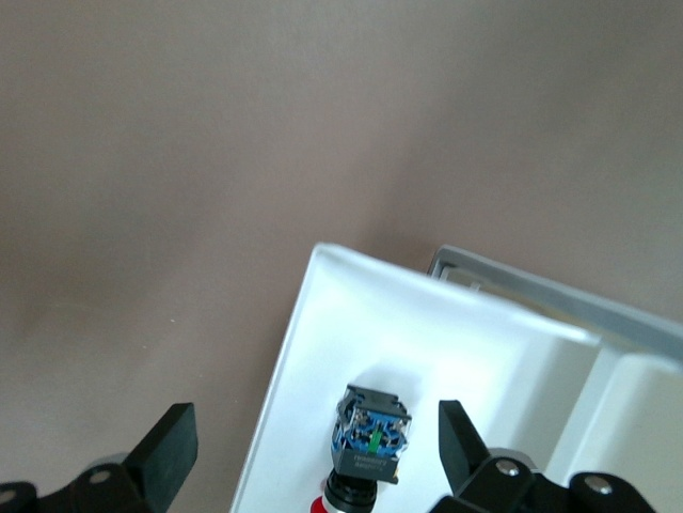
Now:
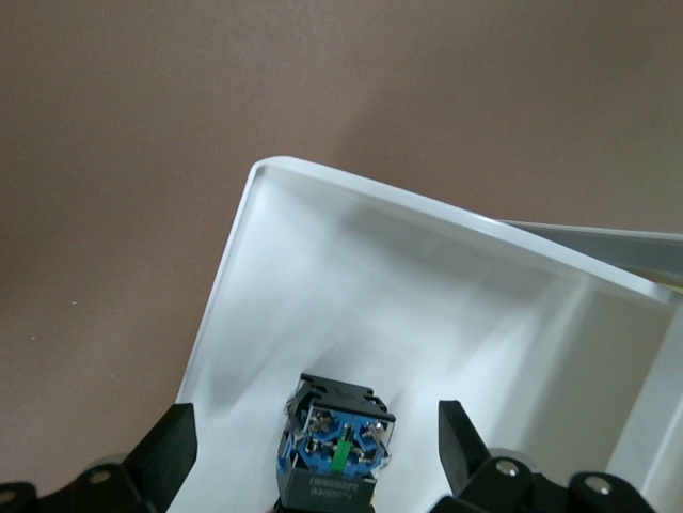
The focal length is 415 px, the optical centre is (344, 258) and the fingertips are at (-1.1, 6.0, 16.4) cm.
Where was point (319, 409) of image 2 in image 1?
[359, 410]
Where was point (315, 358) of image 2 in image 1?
[357, 374]
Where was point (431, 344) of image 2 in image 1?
[441, 365]
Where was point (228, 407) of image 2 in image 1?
[298, 406]
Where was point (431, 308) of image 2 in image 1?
[439, 341]
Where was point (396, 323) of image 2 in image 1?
[413, 351]
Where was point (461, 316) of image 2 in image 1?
[463, 347]
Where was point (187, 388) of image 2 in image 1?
[272, 394]
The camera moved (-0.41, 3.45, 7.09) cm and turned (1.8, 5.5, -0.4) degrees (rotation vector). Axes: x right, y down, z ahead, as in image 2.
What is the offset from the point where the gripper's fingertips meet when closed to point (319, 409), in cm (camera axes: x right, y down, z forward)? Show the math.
Same point in image 1: (359, 410)
Lens distortion: small, but there's too little parallax to triangulate reliably
Estimated depth ~ 14.3 cm
Right of the camera = (x - centre x) * depth / focal length = (319 - 344) * 14.3 / 415 = -0.9 cm
Down from the camera = (y - centre y) * depth / focal length = (409 - 258) * 14.3 / 415 = 5.2 cm
From the fingertips = (right, down, depth) - fingertips = (-0.9, 5.2, 14.3) - (-1.1, 6.0, 16.4) = (0.2, -0.8, -2.1) cm
Between the fingers? yes
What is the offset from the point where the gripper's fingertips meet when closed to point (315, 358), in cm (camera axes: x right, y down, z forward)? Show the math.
Same point in image 1: (357, 374)
Lens distortion: small
With the camera's turn undone = (357, 374) rotated by (-1.8, -5.5, 0.4) degrees = (316, 388)
Shift in y = 388 - 358 = 30 px
Pixels from centre = 388 - 258 = 130 px
Depth = (focal length * move down - pixels from centre * move ahead) / shift = (415 * 3.45 - 130 * 7.09) / 30 = (1431.75 - 921.7) / 30 = 510.05 / 30 = 17.0 cm
Right of the camera = (x - centre x) * depth / focal length = (315 - 344) * 17.0 / 415 = -1.2 cm
Down from the camera = (y - centre y) * depth / focal length = (358 - 258) * 17.0 / 415 = 4.1 cm
From the fingertips = (right, down, depth) - fingertips = (-1.2, 4.1, 17.0) - (-1.1, 6.0, 16.4) = (-0.1, -1.9, 0.6) cm
Between the fingers? no
